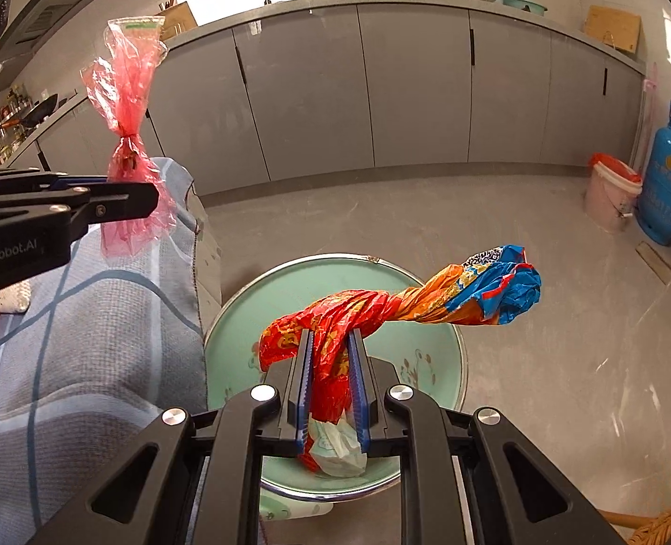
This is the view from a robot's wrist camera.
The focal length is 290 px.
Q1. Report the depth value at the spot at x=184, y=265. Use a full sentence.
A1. Seen from the camera, the spot at x=184, y=265 lies at a depth of 26.7 cm.

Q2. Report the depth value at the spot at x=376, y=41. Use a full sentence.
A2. Seen from the camera, the spot at x=376, y=41 lies at a depth of 73.3 cm.

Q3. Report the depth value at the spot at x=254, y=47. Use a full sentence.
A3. Seen from the camera, the spot at x=254, y=47 lies at a depth of 72.8 cm.

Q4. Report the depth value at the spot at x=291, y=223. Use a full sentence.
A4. Seen from the camera, the spot at x=291, y=223 lies at a depth of 103.1 cm.

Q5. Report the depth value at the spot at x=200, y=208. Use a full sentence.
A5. Seen from the camera, the spot at x=200, y=208 lies at a depth of 55.9 cm.

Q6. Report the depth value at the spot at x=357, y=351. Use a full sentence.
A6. Seen from the camera, the spot at x=357, y=351 lies at a depth of 9.9 cm.

